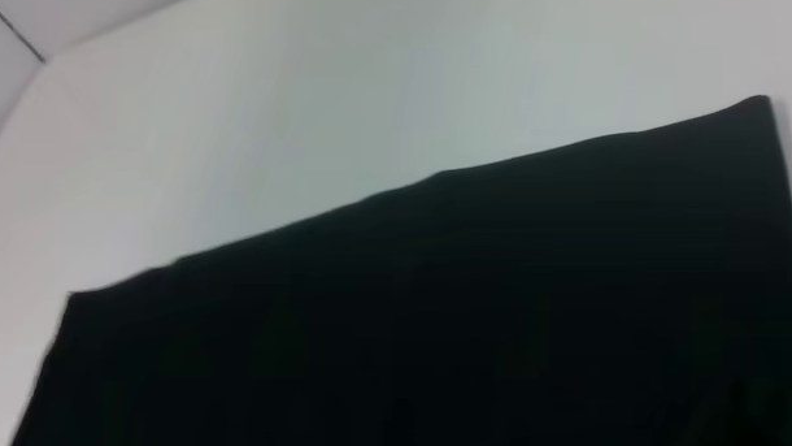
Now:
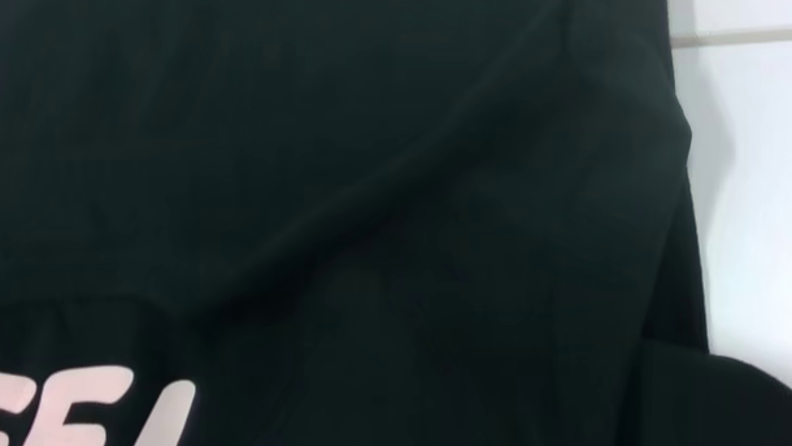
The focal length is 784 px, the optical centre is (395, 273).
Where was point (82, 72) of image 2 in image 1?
[314, 413]
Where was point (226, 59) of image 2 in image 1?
[434, 398]
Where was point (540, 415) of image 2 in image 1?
out of view
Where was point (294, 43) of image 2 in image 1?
[490, 381]
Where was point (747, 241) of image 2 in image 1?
out of view
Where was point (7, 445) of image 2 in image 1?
out of view
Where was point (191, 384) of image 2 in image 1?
out of view
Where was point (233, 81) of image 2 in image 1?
[444, 420]
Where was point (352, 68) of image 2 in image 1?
[547, 406]
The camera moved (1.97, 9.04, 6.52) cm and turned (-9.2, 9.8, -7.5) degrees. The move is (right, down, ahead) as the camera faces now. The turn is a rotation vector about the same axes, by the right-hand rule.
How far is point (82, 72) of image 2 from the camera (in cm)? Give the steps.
Match in image 1: (314, 413)
Lens distortion: small
With the camera's turn undone = (314, 413) rotated by (9.2, -9.8, 7.5) degrees = (167, 267)
Disparity in y = 267 − 72 = 195 px
Pixels from centre = 267 − 273 = -6 px
Depth = (focal length × move down − pixels from centre × move ahead) ÷ disparity = (784 × 9.04 − (-6) × 6.52) ÷ 195 = (7087.36 − (-39.12)) ÷ 195 = 7126.48 ÷ 195 = 36.5 cm
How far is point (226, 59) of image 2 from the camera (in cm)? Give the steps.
Match in image 1: (434, 398)
Lens distortion: small
With the camera's turn undone = (434, 398) rotated by (9.2, -9.8, 7.5) degrees = (291, 267)
Disparity in y = 267 − 59 = 208 px
Pixels from centre = 267 − 273 = -6 px
Depth = (focal length × move down − pixels from centre × move ahead) ÷ disparity = (784 × 9.04 − (-6) × 6.52) ÷ 208 = (7087.36 − (-39.12)) ÷ 208 = 7126.48 ÷ 208 = 34.3 cm
